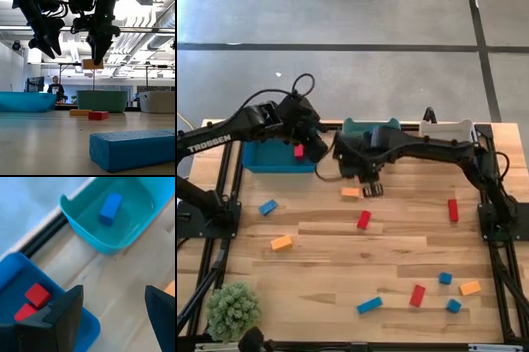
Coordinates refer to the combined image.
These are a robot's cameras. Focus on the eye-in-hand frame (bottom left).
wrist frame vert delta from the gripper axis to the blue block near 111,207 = up: 5.8 cm
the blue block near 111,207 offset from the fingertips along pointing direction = 23.8 cm
